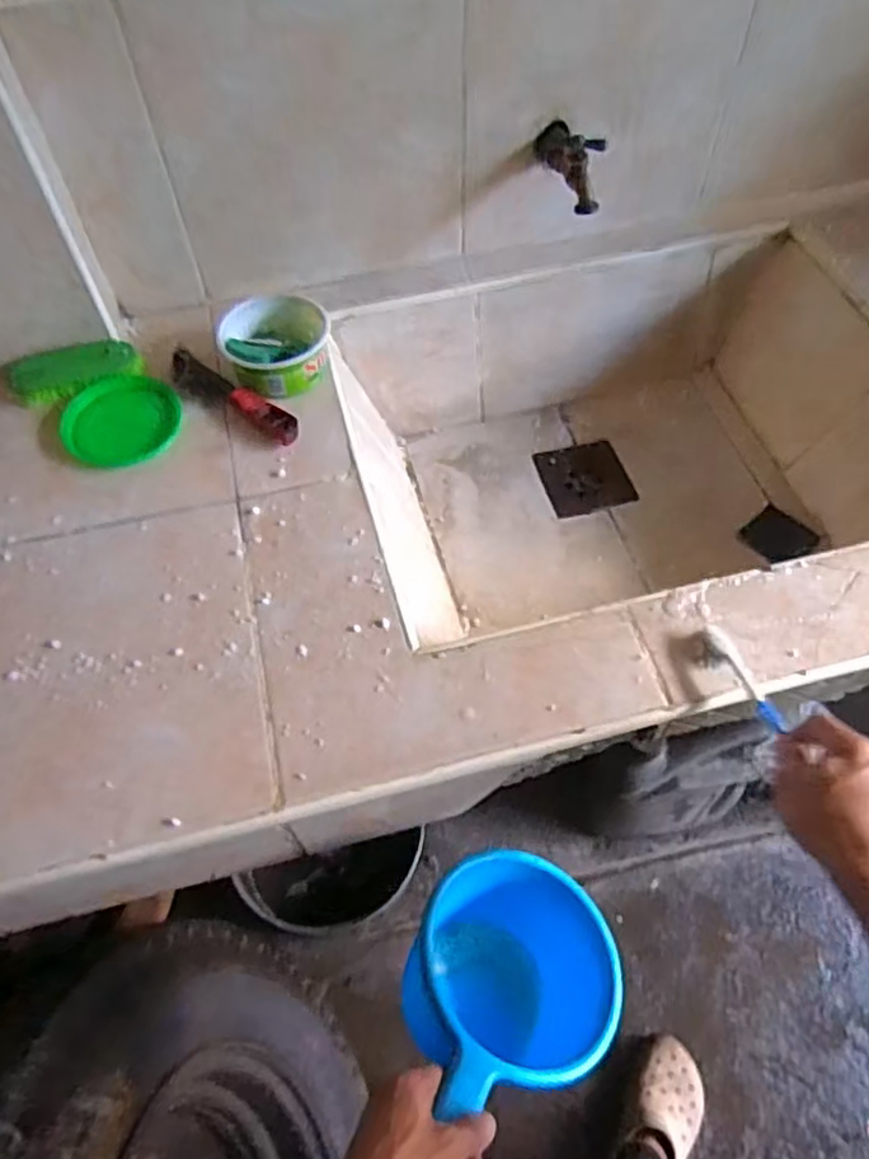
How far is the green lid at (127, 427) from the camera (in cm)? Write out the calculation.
Edge pixels: (57, 422), (182, 422)
True span: about 12.4 cm
Span in the image = 182 - 57 = 125 px
Focal length: about 740 px
Depth = focal length * true span / span in the image = 740 * 12.4 / 125 = 73.4 cm
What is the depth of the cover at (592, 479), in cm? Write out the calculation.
Edge pixels: (544, 489), (624, 467)
True span: about 10.4 cm
Span in the image = sqrt((624 - 544)^2 + (489 - 467)^2) = 83 px
Depth = focal length * true span / span in the image = 740 * 10.4 / 83 = 92.7 cm
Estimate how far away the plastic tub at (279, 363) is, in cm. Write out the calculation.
Edge pixels: (214, 336), (329, 336)
True span: about 11.9 cm
Span in the image = 329 - 214 = 115 px
Depth = focal length * true span / span in the image = 740 * 11.9 / 115 = 76.6 cm
